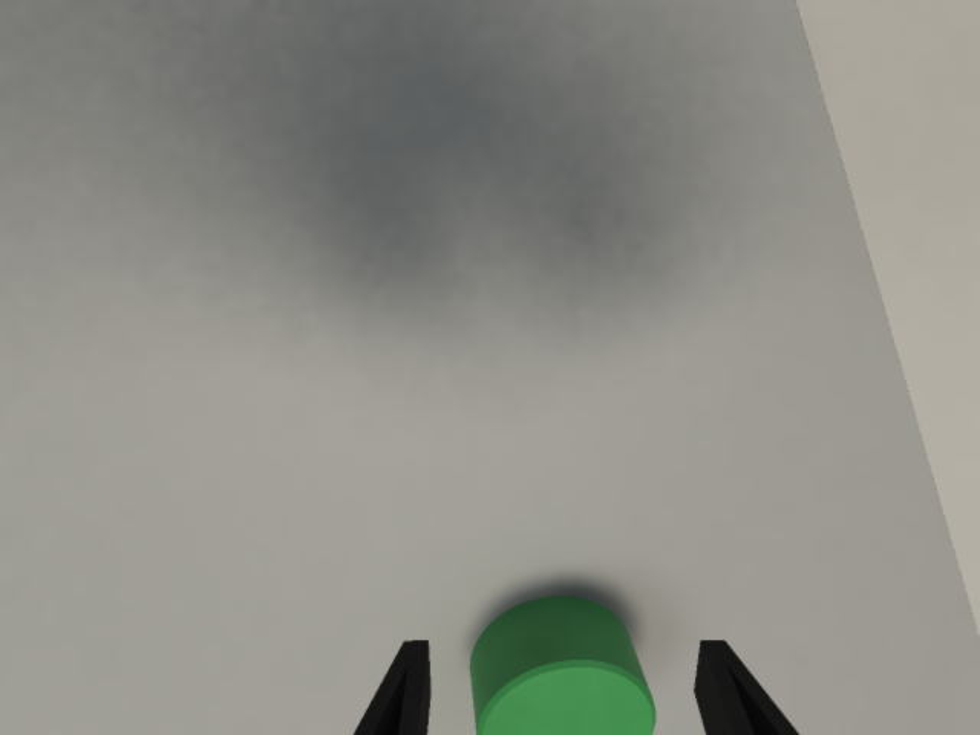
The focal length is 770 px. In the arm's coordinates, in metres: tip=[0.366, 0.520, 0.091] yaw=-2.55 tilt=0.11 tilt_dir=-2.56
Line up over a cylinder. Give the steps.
Cylinder: pixel (559, 672)
Going straight down, the gripper lands at: (497, 401)
Gap right in the picture ≈ 0.013 m
Gap up in the picture ≈ -0.068 m
Picture right, in the arm's axes = (cos(yaw), sin(yaw)) = (cos(-2.55), sin(-2.55)) = (-0.830, -0.558)
Picture up, in the arm's axes = (-sin(yaw), cos(yaw)) = (0.558, -0.830)
Move = gap right × picture right + gap up × picture up = 0.013 × (-0.830, -0.558) + (-0.068) × (0.558, -0.830) = (-0.049, 0.049) m
Goal = tip + move = (0.366, 0.520) + (-0.049, 0.049) = (0.317, 0.569) m
Distance to move = √((-0.049)² + 0.049²) = 0.069 m
Already lined up (within 0.02 m)? 0.069 ≥ 0.02, so no
